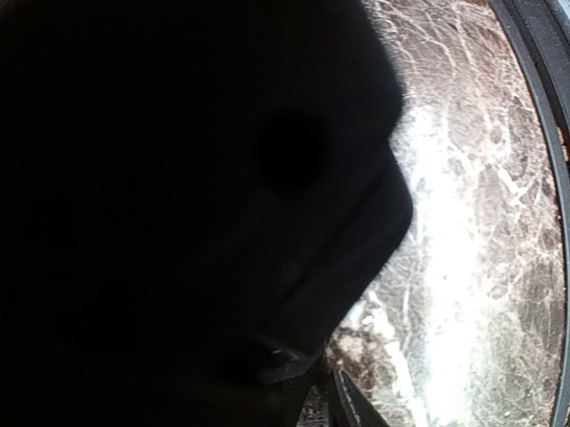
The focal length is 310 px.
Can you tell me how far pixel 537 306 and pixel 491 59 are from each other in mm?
110

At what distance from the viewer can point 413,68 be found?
11.1 cm

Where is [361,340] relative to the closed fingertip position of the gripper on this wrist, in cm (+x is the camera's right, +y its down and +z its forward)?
(2.9, -0.7, 1.3)

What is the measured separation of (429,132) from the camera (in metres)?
0.108

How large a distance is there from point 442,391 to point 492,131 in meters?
0.108

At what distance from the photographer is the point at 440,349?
0.099 metres

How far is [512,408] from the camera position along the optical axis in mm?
87

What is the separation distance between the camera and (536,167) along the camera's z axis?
0.096 m

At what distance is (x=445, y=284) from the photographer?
10.1cm

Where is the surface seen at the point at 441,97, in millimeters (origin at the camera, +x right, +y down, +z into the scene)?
(68, -49, 108)

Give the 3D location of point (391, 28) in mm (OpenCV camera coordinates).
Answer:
(52, -85, 114)

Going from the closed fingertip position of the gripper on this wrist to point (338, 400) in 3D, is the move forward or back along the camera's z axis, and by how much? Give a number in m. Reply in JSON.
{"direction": "back", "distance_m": 0.020}

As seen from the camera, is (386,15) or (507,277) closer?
(507,277)

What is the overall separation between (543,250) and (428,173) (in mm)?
62

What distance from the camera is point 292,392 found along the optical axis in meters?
0.106

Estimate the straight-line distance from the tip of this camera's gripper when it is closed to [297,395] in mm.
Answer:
24

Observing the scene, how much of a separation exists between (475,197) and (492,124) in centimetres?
3.4

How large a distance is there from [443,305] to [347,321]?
38mm

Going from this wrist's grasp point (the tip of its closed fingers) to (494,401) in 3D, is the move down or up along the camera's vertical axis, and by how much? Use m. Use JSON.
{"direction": "down", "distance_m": 0.025}

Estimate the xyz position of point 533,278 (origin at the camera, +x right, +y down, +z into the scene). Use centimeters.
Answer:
(10.5, 2.6, 9.2)

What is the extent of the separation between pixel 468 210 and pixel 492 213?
11mm

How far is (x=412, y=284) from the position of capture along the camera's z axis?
0.104 metres

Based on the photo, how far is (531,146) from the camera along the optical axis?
0.097 m
